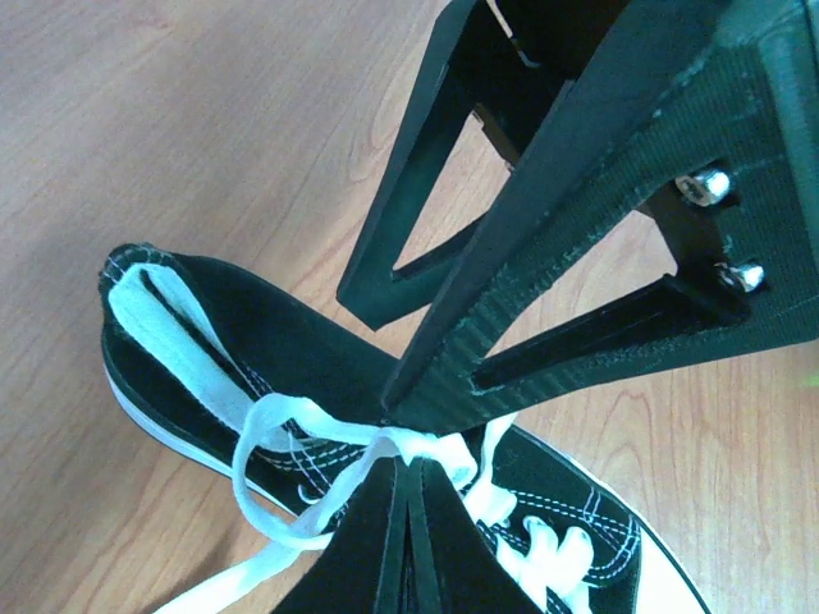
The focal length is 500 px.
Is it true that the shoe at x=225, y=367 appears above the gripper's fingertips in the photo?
Yes.
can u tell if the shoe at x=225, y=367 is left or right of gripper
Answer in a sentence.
The shoe at x=225, y=367 lies to the gripper's left.
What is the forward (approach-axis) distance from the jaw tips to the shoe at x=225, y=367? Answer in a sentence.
The shoe at x=225, y=367 lies ahead of the gripper tips, along the gripper axis, by 2.3 inches.
